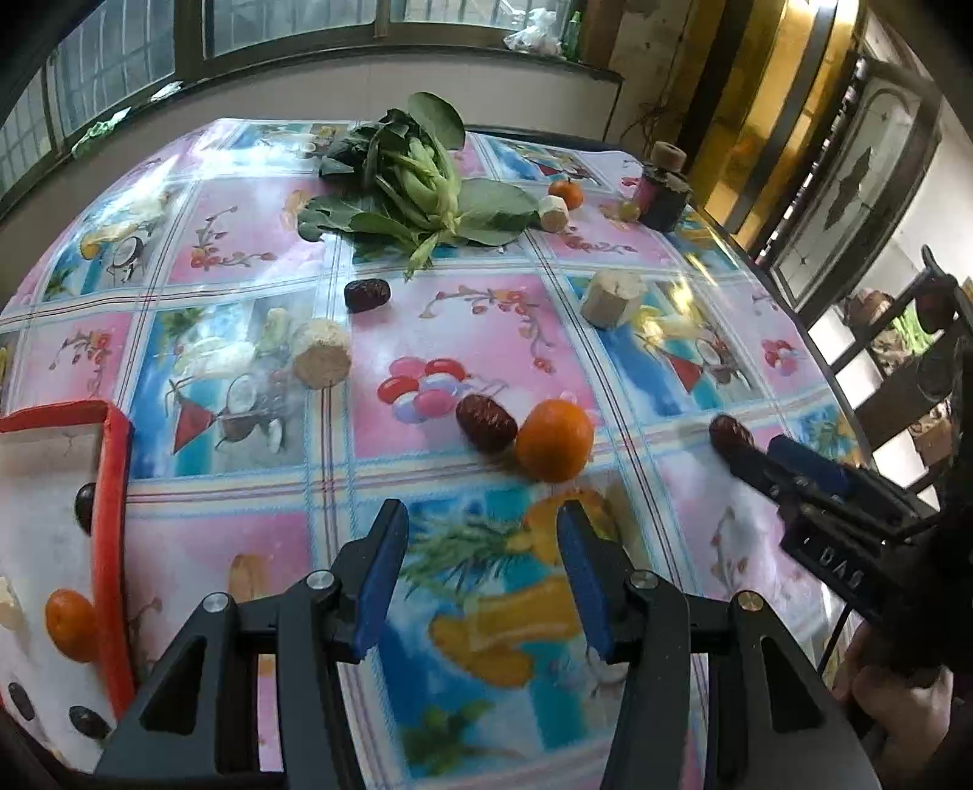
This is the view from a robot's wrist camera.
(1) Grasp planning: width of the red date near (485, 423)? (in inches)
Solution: 1.2 in.
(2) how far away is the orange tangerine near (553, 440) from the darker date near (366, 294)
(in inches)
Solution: 5.0 in.
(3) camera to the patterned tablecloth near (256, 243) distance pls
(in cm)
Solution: 21.6 cm.
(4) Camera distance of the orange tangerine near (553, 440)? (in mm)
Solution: 140 mm.
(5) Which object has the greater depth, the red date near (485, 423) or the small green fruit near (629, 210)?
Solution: The small green fruit.
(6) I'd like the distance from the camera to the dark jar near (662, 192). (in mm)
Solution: 281 mm.
